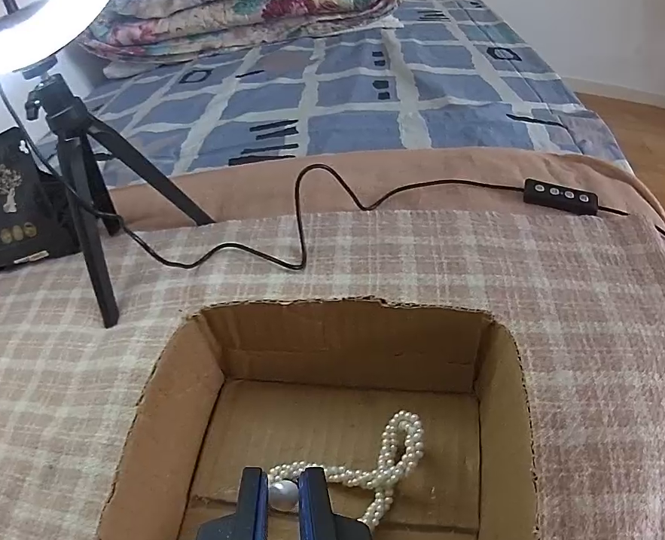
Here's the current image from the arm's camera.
Are the camera and the surface at (156,251) separated by more than 0.3 meters?
Yes.
What is the true 3D distance from the surface at (156,251) to the surface at (274,13)?
0.73 meters.
What depth would a depth sensor at the camera report for the surface at (630,188)?
0.39 meters.
